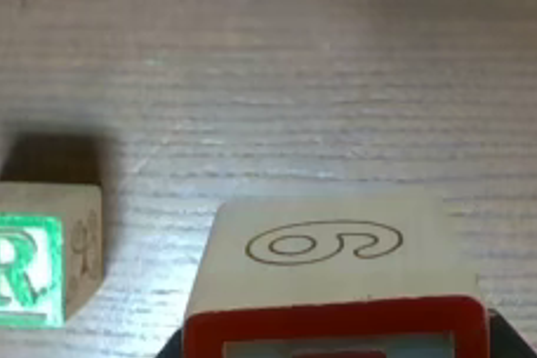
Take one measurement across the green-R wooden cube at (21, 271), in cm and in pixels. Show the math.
Real span ≈ 3.6 cm
Edge pixels: (21, 184), (21, 326)
Span in the image = 326 - 184 = 142 px
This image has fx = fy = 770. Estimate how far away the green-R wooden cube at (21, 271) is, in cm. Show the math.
Depth = focal length * real span / span in the image = 770 * 3.6 / 142 = 19.5 cm
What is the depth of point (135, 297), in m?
0.21
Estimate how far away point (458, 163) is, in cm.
20.3
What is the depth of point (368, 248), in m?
0.09
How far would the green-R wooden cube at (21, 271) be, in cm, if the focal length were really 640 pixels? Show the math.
Depth = focal length * real span / span in the image = 640 * 3.6 / 142 = 16.2 cm
